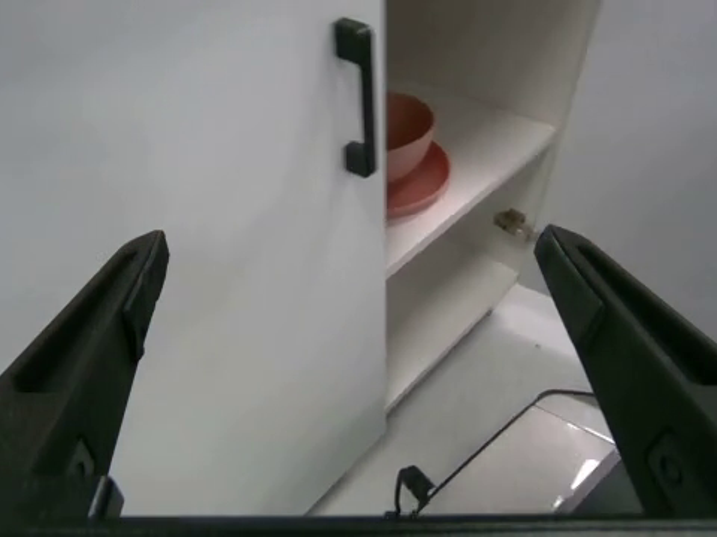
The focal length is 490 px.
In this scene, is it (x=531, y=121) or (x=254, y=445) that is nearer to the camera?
(x=254, y=445)

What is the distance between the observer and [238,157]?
0.26 metres

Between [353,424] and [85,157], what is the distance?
47.2cm

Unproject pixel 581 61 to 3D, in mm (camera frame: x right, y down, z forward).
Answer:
(271, -252, 619)

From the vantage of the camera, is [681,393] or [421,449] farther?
[421,449]

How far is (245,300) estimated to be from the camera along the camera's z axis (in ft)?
1.06

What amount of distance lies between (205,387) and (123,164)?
0.17m

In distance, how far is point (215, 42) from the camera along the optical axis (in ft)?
0.72

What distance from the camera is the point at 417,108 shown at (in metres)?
0.60

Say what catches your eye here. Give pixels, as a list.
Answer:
- bowl (407,132)

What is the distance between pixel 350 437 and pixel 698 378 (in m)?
0.55

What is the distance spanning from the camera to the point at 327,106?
0.31 m

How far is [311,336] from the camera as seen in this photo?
413mm

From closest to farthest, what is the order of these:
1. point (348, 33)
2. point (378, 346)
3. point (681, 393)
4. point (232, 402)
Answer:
point (681, 393) < point (348, 33) < point (232, 402) < point (378, 346)

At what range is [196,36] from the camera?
212 millimetres

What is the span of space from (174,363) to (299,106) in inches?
6.82

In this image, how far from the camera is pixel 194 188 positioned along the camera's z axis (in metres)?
0.25

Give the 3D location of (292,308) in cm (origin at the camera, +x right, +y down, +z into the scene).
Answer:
(-5.1, 3.1, 37.0)
